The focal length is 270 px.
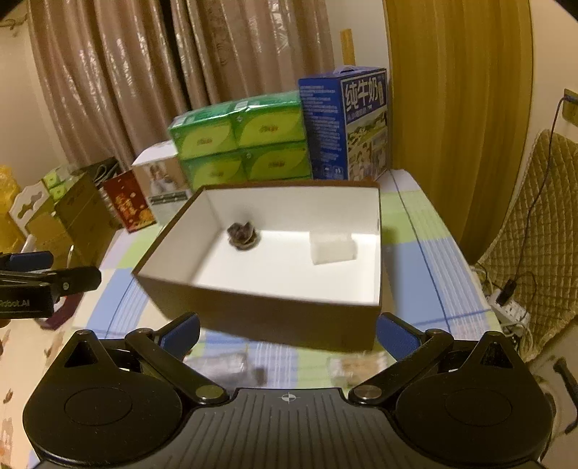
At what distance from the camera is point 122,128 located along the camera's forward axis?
1.225 metres

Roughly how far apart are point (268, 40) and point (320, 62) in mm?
266

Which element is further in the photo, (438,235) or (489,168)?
(489,168)

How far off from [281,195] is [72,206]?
1067 mm

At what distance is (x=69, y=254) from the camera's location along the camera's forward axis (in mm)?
918

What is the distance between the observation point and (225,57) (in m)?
1.061

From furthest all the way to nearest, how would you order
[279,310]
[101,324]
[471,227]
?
[471,227] > [101,324] > [279,310]

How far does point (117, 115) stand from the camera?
1.172 metres

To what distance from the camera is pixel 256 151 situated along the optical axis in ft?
1.626

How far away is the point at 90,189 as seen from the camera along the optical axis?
1.079 metres

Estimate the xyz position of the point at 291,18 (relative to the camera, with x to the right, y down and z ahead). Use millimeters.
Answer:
(16, -1058, 894)

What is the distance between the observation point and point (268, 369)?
33.8 centimetres

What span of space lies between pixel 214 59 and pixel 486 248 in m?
1.488

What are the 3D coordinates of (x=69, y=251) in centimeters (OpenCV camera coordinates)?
(-96.8, 0.0, 92.0)

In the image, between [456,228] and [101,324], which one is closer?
[101,324]

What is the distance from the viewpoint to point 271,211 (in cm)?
50.7

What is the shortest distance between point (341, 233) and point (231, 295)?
0.904 ft

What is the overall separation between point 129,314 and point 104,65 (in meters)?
1.458

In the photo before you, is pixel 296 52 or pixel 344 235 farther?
pixel 296 52

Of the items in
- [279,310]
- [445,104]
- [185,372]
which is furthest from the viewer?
[445,104]

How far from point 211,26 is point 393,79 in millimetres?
1030

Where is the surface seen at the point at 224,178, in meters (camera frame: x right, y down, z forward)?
(-0.132, -0.153, 0.539)

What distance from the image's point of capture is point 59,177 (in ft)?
3.213
